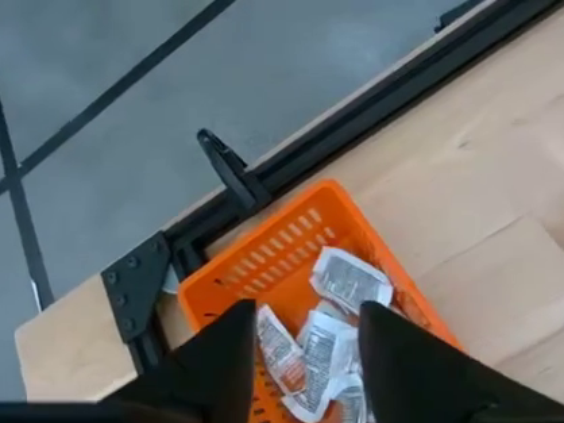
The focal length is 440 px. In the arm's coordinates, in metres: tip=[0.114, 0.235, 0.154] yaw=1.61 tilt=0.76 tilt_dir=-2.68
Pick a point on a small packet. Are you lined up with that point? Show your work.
Small packet: at (281, 350)
Going straight down, the gripper lands at: (391, 365)
Gap right in the picture: about -0.063 m
Gap up in the picture: about 0.010 m
Picture right, in the arm's axes = (cos(yaw), sin(yaw)) = (cos(1.61), sin(1.61)) = (-0.039, 0.999)
Picture up, in the arm's axes = (-sin(yaw), cos(yaw)) = (-0.999, -0.039)
Move = gap right * picture right + gap up * picture up = -0.063 * (-0.039, 0.999) + 0.010 * (-0.999, -0.039) = (-0.008, -0.063) m
Target = tip + move = (0.114, 0.235) + (-0.008, -0.063) = (0.106, 0.172) m
Length of the move = sqrt((-0.008)^2 + (-0.063)^2) = 0.064 m
Lined up (within 0.02 m)? 0.064 >= 0.02, so no
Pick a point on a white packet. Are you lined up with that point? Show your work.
White packet: at (347, 281)
Going straight down, the gripper lands at: (391, 365)
Gap right in the picture: about -0.018 m
Gap up in the picture: about 0.048 m
Picture right, in the arm's axes = (cos(yaw), sin(yaw)) = (cos(1.61), sin(1.61)) = (-0.039, 0.999)
Picture up, in the arm's axes = (-sin(yaw), cos(yaw)) = (-0.999, -0.039)
Move = gap right * picture right + gap up * picture up = -0.018 * (-0.039, 0.999) + 0.048 * (-0.999, -0.039) = (-0.047, -0.020) m
Target = tip + move = (0.114, 0.235) + (-0.047, -0.020) = (0.067, 0.215) m
Length of the move = sqrt((-0.047)^2 + (-0.020)^2) = 0.051 m
Lined up (within 0.02 m)? 0.051 >= 0.02, so no
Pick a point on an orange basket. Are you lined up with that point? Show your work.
Orange basket: at (259, 270)
Going straight down, the gripper lands at: (391, 365)
Gap right in the picture: about -0.071 m
Gap up in the picture: about 0.058 m
Picture right, in the arm's axes = (cos(yaw), sin(yaw)) = (cos(1.61), sin(1.61)) = (-0.039, 0.999)
Picture up, in the arm's axes = (-sin(yaw), cos(yaw)) = (-0.999, -0.039)
Move = gap right * picture right + gap up * picture up = -0.071 * (-0.039, 0.999) + 0.058 * (-0.999, -0.039) = (-0.055, -0.073) m
Target = tip + move = (0.114, 0.235) + (-0.055, -0.073) = (0.059, 0.162) m
Length of the move = sqrt((-0.055)^2 + (-0.073)^2) = 0.091 m
Lined up (within 0.02 m)? 0.091 >= 0.02, so no
